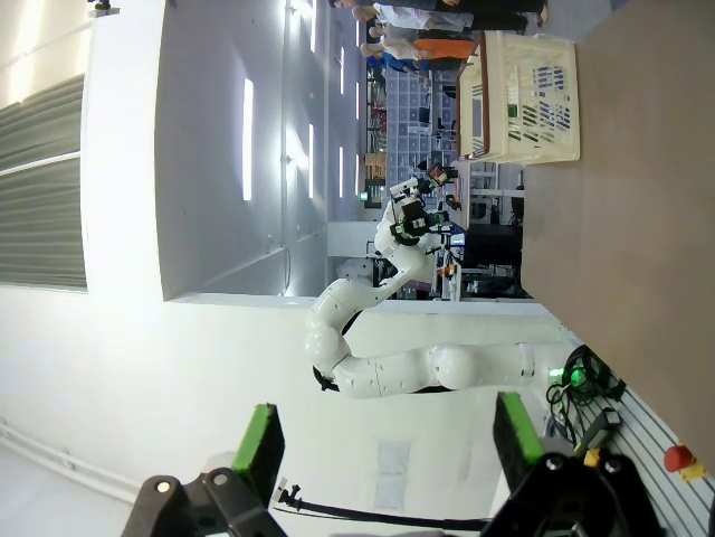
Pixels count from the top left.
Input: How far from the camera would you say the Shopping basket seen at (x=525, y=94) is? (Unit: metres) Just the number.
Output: 0.6
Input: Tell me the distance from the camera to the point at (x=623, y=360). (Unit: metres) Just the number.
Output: 0.5
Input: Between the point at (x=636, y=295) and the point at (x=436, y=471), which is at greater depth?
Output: point at (x=436, y=471)
